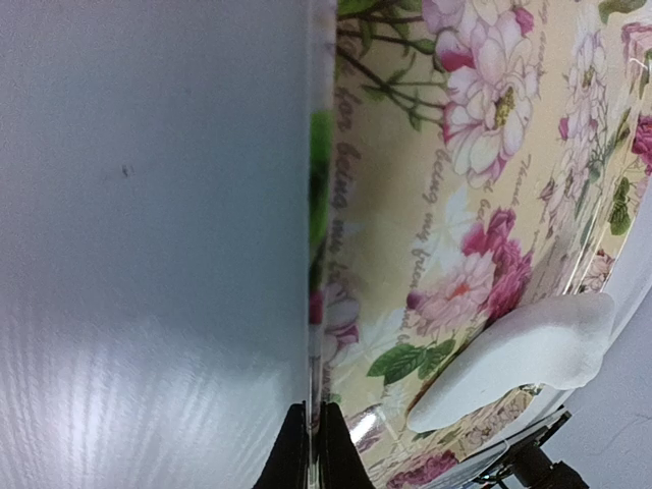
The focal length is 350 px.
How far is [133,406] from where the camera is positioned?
88 millimetres

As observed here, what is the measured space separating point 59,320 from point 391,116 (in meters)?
0.086

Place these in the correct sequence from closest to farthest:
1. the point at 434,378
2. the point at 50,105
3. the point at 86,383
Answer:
the point at 50,105 → the point at 86,383 → the point at 434,378

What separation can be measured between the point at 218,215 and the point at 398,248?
4.0cm

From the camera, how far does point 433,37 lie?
0.057 meters

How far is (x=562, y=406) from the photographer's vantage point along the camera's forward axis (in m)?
0.531

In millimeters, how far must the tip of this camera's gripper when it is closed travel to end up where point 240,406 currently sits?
24

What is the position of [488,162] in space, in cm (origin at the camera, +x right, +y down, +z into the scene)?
(4.3, -1.9, 7.8)

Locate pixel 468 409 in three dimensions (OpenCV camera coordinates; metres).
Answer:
(0.071, 0.080, 0.140)

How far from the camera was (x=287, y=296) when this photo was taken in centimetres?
7.7

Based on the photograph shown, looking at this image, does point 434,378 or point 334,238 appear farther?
point 434,378

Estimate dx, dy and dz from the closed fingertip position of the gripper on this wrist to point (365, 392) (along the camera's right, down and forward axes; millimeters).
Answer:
(15, -2, 11)

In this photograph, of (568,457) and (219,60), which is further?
(568,457)

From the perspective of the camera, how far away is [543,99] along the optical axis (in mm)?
78

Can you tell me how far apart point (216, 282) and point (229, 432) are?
0.072 m

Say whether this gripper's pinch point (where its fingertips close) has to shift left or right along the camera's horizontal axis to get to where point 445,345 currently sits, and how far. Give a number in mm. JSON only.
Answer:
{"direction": "right", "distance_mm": 45}

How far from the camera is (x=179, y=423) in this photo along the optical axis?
0.099 m

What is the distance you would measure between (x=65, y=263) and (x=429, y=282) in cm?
8.9

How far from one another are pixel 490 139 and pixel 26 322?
4.81 inches

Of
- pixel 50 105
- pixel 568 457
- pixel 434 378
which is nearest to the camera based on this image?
pixel 50 105

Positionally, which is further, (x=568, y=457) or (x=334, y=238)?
(x=568, y=457)

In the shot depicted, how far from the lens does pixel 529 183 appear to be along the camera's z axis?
0.302ft

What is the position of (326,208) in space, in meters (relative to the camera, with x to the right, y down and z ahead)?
(0.002, -0.006, 0.068)

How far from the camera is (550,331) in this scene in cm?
11.4

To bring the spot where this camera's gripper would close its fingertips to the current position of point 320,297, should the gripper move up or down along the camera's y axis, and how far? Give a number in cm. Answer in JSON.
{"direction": "up", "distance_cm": 3.8}

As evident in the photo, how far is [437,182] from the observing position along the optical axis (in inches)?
2.90
